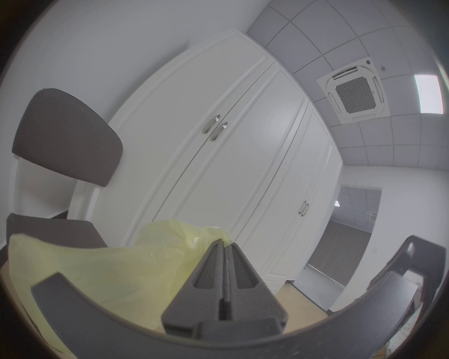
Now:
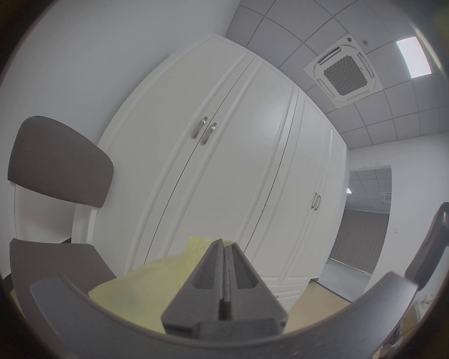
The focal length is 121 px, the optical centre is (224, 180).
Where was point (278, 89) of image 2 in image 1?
[289, 98]
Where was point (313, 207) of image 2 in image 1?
[300, 213]
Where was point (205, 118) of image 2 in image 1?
[218, 116]
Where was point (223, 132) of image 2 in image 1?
[232, 131]
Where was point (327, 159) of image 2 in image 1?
[321, 172]
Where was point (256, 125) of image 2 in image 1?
[263, 130]
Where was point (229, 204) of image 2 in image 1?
[227, 199]
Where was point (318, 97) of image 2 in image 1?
[325, 110]
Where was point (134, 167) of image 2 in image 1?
[143, 152]
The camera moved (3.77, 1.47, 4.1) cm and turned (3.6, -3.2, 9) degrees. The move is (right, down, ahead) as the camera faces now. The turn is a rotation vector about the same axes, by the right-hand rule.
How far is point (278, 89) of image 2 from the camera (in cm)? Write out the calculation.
Same point in image 1: (289, 98)
Lens distortion: too large to triangulate
Estimated depth ~ 60.6 cm
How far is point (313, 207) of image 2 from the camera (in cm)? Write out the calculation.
Same point in image 1: (300, 213)
Lens distortion: too large to triangulate
Estimated depth ~ 66.3 cm
